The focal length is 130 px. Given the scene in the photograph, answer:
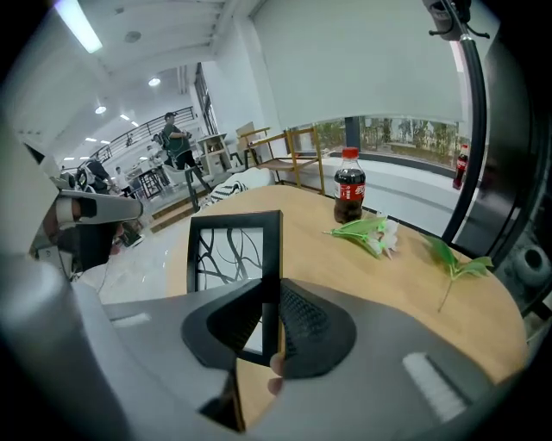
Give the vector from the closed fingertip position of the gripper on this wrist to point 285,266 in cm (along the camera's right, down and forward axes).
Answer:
(3.0, 3.7, 10.8)

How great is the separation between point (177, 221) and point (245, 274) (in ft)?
6.555

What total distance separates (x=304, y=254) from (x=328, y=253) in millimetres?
43

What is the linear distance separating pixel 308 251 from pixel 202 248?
6.94 inches

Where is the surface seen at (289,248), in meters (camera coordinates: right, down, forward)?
(0.033, 0.066, 0.248)

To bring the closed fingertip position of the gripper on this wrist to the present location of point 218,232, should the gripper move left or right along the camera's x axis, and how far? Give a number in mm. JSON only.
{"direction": "left", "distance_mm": 47}

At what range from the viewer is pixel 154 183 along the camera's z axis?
332.7cm

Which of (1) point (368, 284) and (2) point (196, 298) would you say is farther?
(1) point (368, 284)

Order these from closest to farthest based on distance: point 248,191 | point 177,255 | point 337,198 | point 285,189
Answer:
1. point 337,198
2. point 177,255
3. point 285,189
4. point 248,191

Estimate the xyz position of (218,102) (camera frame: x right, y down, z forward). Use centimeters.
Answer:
(-114.7, -239.2, 214.2)

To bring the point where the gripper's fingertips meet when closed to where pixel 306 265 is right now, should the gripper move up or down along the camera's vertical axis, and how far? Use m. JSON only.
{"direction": "down", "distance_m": 0.032}

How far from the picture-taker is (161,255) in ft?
3.556

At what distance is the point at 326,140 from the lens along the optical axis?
119.2cm

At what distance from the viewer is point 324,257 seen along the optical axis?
208 mm

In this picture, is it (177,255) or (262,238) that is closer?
(262,238)

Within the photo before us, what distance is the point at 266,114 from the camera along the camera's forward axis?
1.301 meters

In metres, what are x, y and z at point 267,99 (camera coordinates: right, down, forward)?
(-0.054, -1.349, 1.221)

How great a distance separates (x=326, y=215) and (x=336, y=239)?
0.273 feet

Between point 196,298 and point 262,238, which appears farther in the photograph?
point 262,238

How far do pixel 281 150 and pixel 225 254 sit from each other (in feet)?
5.614

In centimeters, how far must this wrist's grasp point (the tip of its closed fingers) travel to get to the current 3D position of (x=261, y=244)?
2.8

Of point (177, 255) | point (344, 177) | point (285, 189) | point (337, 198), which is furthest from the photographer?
point (285, 189)

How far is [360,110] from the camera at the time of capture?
0.661 meters

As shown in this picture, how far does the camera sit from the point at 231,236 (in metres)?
0.120

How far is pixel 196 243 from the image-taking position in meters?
0.128

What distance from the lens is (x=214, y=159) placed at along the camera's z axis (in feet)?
7.734

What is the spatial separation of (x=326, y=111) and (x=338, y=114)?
0.123 m
